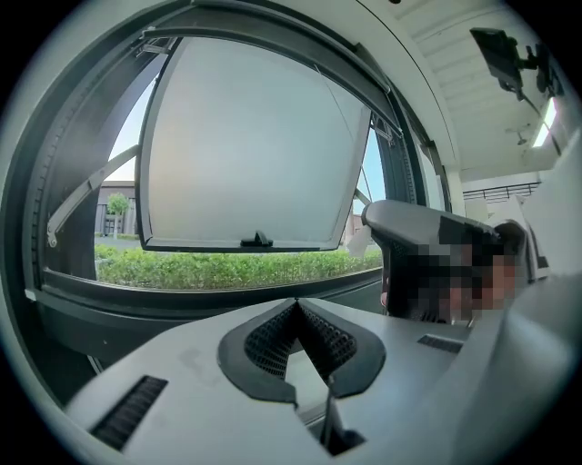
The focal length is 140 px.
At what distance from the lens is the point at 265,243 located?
1.618ft

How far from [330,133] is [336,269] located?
4.977 feet

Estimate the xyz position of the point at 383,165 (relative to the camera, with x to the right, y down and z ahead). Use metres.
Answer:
(0.368, -0.272, 0.478)

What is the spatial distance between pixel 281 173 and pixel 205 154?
0.842 ft

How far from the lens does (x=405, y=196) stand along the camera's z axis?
0.40 meters

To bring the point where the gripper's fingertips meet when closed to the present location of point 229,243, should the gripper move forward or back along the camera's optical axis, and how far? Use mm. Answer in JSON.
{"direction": "forward", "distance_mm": 340}

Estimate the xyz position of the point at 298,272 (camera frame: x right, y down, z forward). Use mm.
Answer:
(51, 475, 1519)

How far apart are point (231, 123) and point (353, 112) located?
1.770 feet

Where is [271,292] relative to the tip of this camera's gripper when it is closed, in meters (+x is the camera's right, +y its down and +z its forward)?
(-0.034, 0.019, 0.041)

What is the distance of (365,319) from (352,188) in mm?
612

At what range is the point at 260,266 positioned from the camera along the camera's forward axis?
1112mm

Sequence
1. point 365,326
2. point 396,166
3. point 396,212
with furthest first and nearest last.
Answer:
point 396,166 > point 396,212 > point 365,326

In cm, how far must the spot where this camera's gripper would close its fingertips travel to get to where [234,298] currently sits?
7.8

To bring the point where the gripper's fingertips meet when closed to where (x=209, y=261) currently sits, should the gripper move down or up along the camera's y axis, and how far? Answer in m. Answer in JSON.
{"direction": "down", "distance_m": 0.200}

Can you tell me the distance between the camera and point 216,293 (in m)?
0.12

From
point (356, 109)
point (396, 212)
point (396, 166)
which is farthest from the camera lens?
point (356, 109)

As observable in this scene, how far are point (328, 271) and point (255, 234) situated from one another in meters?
1.37

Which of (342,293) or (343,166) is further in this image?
(343,166)

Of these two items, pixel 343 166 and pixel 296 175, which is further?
pixel 343 166

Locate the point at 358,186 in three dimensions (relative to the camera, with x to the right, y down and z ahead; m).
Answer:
(0.292, -0.203, 0.574)

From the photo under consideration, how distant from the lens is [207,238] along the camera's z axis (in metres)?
0.42

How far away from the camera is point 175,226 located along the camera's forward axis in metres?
0.36

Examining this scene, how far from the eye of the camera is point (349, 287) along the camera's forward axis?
20.6 centimetres

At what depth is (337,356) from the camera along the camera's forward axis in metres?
0.06

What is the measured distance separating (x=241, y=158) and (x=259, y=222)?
0.745 ft

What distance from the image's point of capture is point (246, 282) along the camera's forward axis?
1.09 m
